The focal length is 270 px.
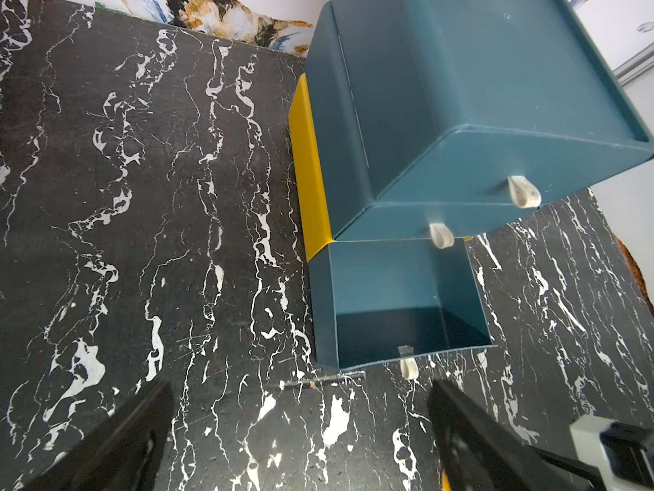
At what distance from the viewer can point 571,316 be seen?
472mm

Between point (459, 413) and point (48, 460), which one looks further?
point (48, 460)

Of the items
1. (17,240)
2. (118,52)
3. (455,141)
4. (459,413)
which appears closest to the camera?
(459,413)

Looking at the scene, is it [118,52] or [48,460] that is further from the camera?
[118,52]

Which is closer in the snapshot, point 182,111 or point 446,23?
point 446,23

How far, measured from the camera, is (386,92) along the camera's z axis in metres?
0.177

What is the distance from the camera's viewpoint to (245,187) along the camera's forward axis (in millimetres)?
327

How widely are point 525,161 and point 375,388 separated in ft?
0.807

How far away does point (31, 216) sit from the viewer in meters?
0.234

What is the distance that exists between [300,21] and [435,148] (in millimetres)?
402

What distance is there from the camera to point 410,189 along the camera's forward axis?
18.5 centimetres

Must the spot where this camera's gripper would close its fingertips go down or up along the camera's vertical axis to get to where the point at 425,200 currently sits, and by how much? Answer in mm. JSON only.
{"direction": "up", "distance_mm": 79}

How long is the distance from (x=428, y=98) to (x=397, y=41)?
1.88 inches

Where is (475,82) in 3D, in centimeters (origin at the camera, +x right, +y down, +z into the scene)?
(8.0, -8.3, 15.6)

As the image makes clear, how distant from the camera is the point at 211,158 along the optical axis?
12.67 inches

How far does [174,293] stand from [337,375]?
0.614ft

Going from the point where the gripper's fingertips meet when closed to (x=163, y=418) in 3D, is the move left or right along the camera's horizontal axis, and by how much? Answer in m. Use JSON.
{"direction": "left", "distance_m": 0.043}

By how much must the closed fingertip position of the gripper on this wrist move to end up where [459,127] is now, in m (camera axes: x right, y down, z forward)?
(0.072, -0.102, 0.042)

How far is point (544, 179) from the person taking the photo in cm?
21.3

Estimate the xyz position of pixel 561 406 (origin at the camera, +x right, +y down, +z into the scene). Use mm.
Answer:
(313, 203, 405)

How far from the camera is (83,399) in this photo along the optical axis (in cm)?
21.2

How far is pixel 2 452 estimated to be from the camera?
18.5cm

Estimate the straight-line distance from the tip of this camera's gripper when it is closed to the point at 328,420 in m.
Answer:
0.220

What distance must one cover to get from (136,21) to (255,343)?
1.394 ft

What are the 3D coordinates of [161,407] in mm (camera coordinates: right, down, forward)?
(-52, 47, 82)

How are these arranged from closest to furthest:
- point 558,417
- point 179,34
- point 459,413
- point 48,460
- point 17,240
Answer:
1. point 459,413
2. point 48,460
3. point 17,240
4. point 179,34
5. point 558,417

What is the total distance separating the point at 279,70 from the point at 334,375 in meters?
0.405
